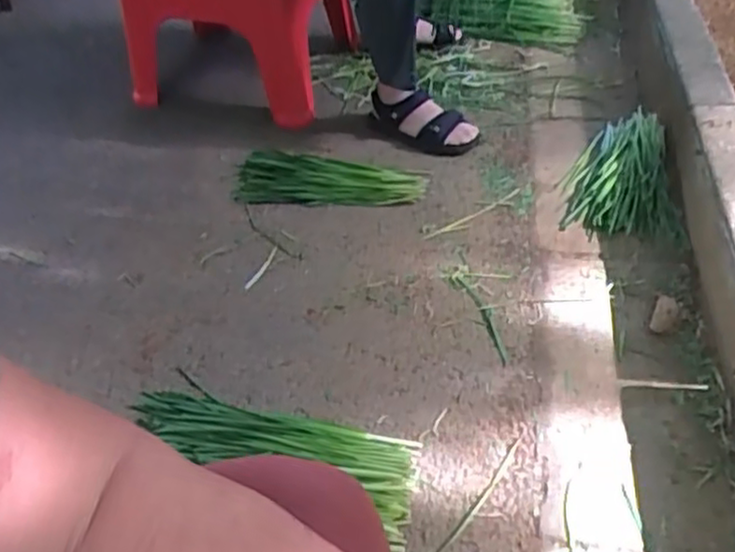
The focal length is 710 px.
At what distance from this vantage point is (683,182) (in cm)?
118.8

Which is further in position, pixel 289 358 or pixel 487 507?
pixel 289 358

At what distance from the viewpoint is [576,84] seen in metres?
1.586

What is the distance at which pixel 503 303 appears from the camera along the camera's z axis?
1.093 metres

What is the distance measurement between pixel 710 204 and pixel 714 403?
33.9 cm

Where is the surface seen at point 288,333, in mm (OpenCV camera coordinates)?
(-119, 87, 1071)

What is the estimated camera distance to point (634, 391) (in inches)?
37.77

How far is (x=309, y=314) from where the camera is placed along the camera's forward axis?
1107mm

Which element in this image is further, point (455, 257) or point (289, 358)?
point (455, 257)

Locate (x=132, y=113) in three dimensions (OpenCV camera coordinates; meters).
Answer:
(-0.539, -0.372, 1.627)

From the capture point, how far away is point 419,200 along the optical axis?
4.208 ft

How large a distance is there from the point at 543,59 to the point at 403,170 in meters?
0.539

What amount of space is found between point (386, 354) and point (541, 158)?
1.894ft

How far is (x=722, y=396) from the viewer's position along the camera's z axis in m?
0.949

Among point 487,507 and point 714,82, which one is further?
point 714,82

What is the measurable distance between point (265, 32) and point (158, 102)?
0.361m

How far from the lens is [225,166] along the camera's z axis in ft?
4.697

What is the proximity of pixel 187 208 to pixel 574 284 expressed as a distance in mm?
698

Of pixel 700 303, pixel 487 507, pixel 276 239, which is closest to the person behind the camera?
pixel 487 507

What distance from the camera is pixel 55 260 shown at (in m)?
1.221

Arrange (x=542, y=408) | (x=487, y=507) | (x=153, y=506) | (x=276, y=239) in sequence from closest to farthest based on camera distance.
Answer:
(x=153, y=506) → (x=487, y=507) → (x=542, y=408) → (x=276, y=239)

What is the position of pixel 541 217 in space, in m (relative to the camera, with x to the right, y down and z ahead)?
(0.306, -0.103, 1.245)

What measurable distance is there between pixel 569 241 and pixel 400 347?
1.195 ft
